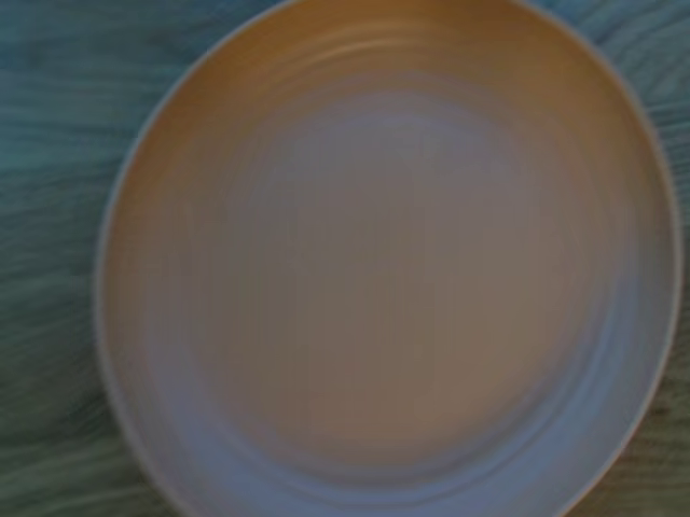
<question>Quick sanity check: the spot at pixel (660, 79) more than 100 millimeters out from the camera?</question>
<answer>yes</answer>
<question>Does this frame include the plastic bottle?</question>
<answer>no</answer>
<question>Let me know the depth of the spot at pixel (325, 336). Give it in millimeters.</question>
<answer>255 millimeters</answer>
